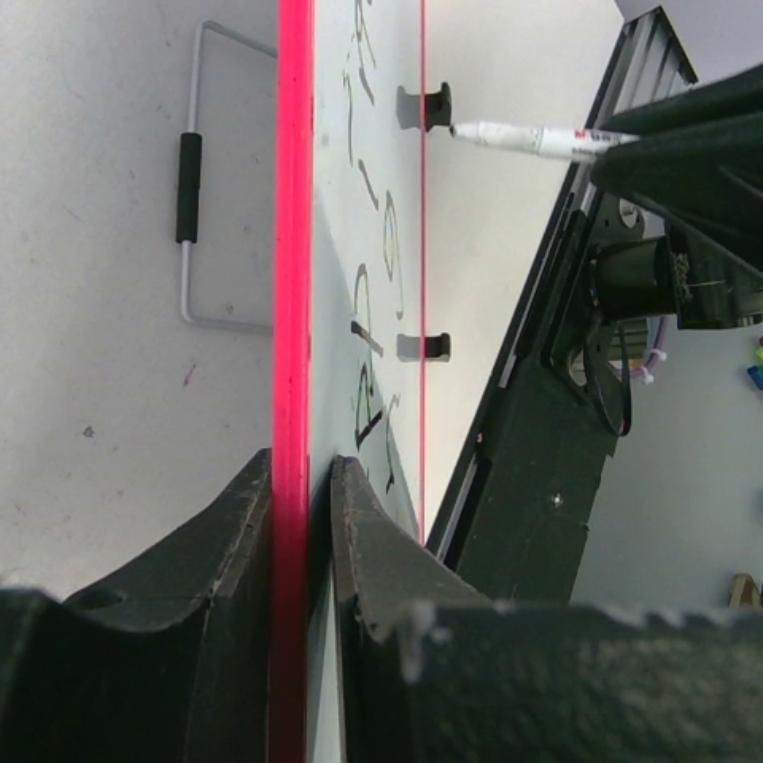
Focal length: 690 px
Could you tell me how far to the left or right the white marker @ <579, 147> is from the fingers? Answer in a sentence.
Laterally, the white marker @ <579, 147> lies away from the gripper tips by 0.085m to the right.
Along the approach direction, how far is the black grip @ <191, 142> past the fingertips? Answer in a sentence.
The fingertips would draw level with the black grip @ <191, 142> after a forward move of 0.225m.
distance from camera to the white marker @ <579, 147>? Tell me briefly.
The white marker @ <579, 147> lies at roughly 0.224m from the camera.
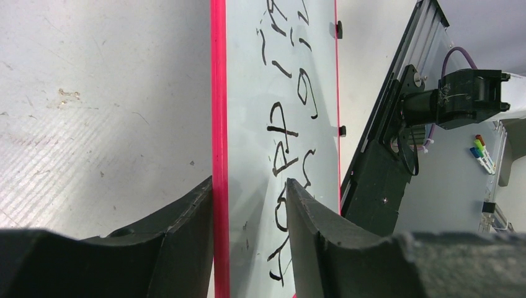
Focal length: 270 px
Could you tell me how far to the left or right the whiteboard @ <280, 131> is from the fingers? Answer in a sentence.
Laterally, the whiteboard @ <280, 131> lies away from the gripper tips by 0.017m to the right.
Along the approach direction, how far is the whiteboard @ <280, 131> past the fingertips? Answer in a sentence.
The fingertips would draw level with the whiteboard @ <280, 131> after a forward move of 0.040m.
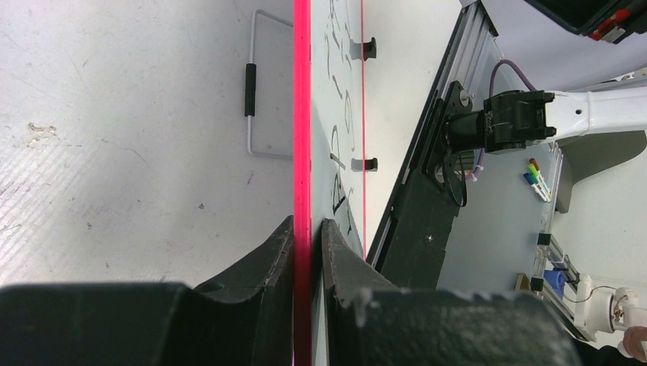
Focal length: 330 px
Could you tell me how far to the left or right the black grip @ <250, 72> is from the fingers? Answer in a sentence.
Laterally, the black grip @ <250, 72> lies away from the gripper tips by 0.070m to the left.
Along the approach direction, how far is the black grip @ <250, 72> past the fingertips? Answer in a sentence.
The fingertips would draw level with the black grip @ <250, 72> after a forward move of 0.222m.
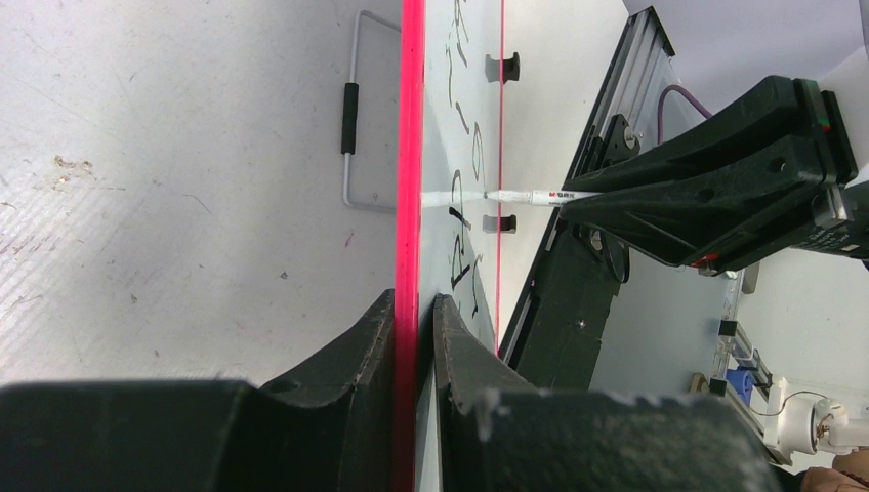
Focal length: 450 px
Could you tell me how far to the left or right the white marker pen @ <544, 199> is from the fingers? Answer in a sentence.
Laterally, the white marker pen @ <544, 199> lies away from the gripper tips by 0.074m to the right.
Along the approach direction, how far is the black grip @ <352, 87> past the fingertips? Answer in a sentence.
The fingertips would draw level with the black grip @ <352, 87> after a forward move of 0.225m.
